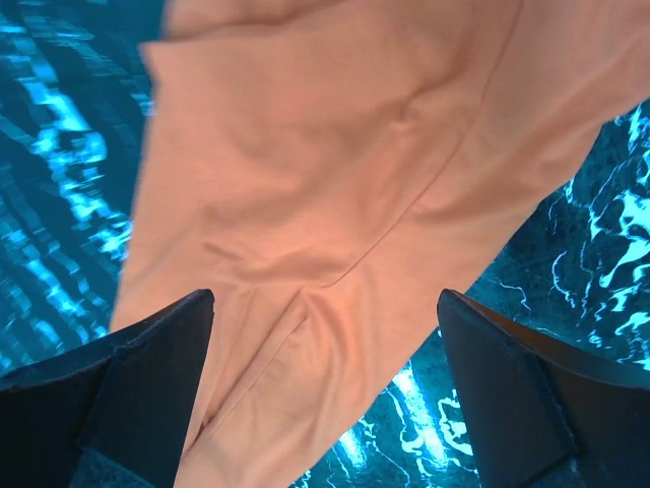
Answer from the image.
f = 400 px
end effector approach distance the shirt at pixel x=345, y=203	9.3 cm.
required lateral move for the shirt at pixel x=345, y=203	Right.
